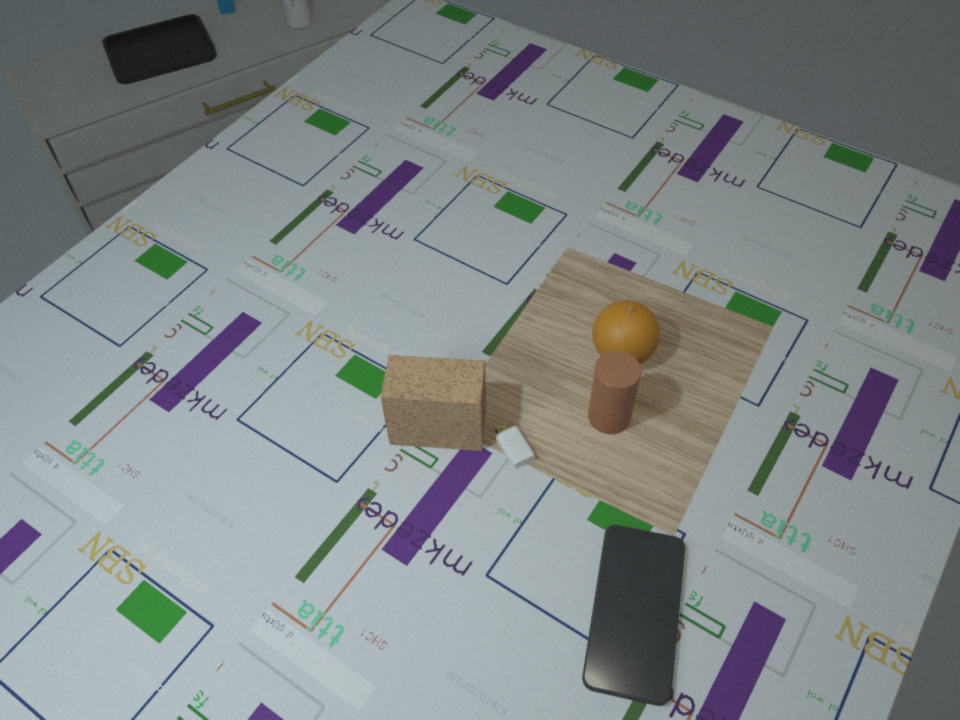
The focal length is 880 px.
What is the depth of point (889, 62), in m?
2.551
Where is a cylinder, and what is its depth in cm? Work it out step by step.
Location: (613, 392)
Edge pixels: (591, 389), (635, 395)
Apparent size = sqrt((635 - 591)^2 + (395 - 389)^2) = 44 px
Physical size ≈ 4.2 cm
Depth = focal length * physical size / apparent size = 880 * 4.2 / 44 = 84.0 cm
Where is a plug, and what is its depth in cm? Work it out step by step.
Location: (514, 445)
Edge pixels: (502, 425), (526, 463)
Apparent size = sqrt((526 - 502)^2 + (463 - 425)^2) = 45 px
Physical size ≈ 4.7 cm
Depth = focal length * physical size / apparent size = 880 * 4.7 / 45 = 91.9 cm
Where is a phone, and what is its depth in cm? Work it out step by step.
Location: (635, 616)
Edge pixels: (624, 698), (650, 531)
Apparent size = sqrt((650 - 624)^2 + (698 - 531)^2) = 169 px
Physical size ≈ 15.5 cm
Depth = focal length * physical size / apparent size = 880 * 15.5 / 169 = 80.7 cm
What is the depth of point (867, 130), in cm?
237.0
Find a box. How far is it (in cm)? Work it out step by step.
Location: (434, 402)
Edge pixels: (381, 399), (485, 405)
Apparent size = sqrt((485 - 381)^2 + (405 - 399)^2) = 104 px
Physical size ≈ 10.0 cm
Depth = focal length * physical size / apparent size = 880 * 10.0 / 104 = 84.6 cm
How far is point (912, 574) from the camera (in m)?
0.805
